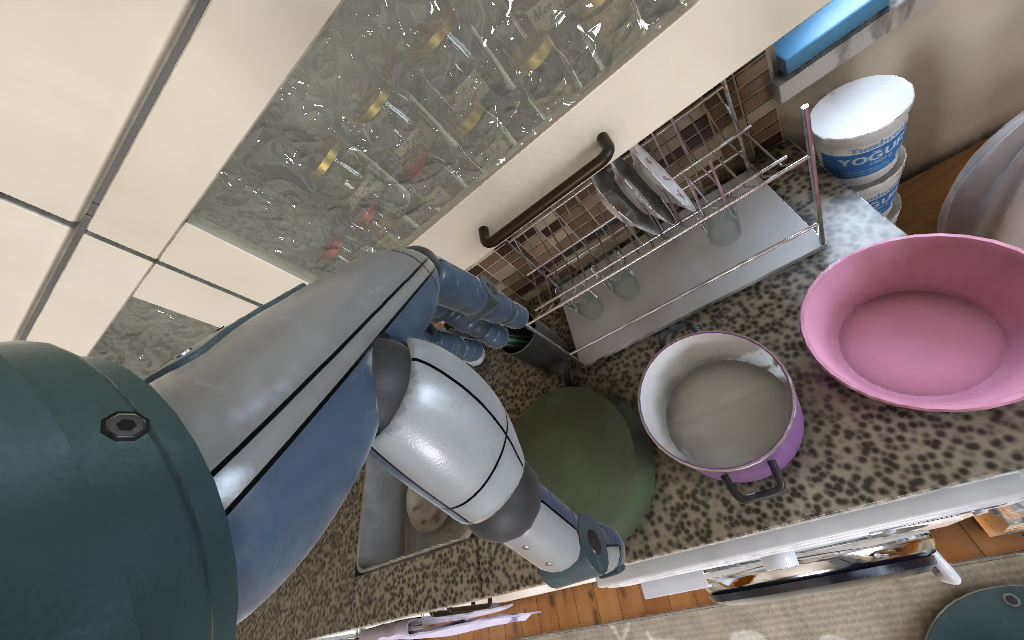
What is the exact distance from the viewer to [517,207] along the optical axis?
40.5 centimetres

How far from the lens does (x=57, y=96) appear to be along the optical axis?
274mm

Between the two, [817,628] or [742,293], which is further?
[817,628]

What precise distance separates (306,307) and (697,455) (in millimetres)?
688

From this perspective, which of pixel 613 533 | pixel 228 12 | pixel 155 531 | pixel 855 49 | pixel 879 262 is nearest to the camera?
pixel 155 531

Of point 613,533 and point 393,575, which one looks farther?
point 393,575

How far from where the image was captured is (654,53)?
1.016 ft

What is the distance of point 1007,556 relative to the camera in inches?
36.68

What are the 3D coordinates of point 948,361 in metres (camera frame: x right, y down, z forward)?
(0.564, 0.054, 0.494)

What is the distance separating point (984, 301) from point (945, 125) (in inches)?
23.15

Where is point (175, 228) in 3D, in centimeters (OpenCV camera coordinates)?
(-32.2, -8.8, 36.6)

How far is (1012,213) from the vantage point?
588 mm

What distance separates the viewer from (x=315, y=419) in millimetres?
61

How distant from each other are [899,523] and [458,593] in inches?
29.66

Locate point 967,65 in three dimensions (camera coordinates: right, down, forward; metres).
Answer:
(0.849, -0.474, 0.713)

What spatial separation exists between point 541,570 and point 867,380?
64.6 centimetres

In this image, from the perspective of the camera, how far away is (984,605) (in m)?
0.900

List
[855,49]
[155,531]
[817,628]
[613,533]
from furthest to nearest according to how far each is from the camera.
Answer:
[817,628] → [855,49] → [613,533] → [155,531]

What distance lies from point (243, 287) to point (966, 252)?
878 millimetres

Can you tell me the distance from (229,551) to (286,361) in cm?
2.7

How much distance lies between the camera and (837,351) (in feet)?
1.856

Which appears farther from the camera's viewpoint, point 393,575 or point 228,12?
point 393,575

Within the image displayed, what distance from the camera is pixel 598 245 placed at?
36.11 inches
